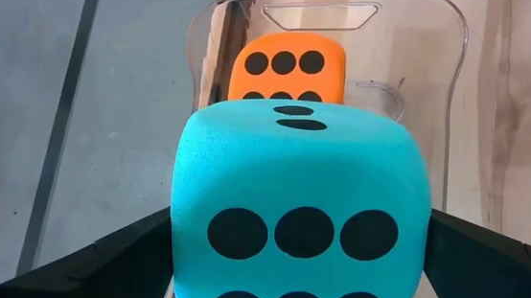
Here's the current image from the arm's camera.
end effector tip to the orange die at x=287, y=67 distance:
12.9cm
